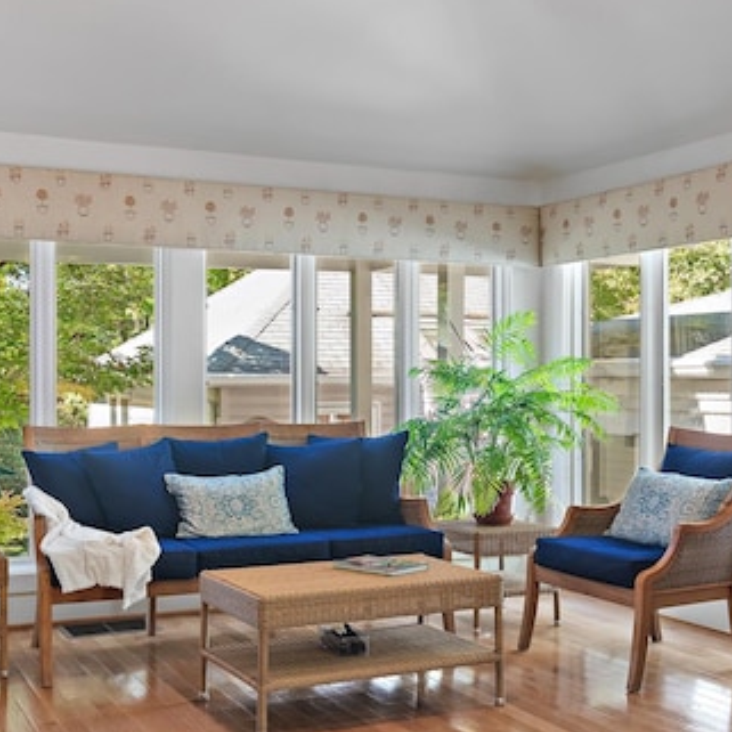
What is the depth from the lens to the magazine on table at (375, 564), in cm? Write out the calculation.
Opposite edges: (335, 563), (427, 567)
Actual span across the line of sight ~ 35.1 cm
Span in pixels = sqrt((427 - 335)**2 + (567 - 563)**2) = 92 px
Focal length ~ 1130 px
Distance from the camera = focal length * actual span / span in pixels = 1130 * 35.1 / 92 = 431.1 cm
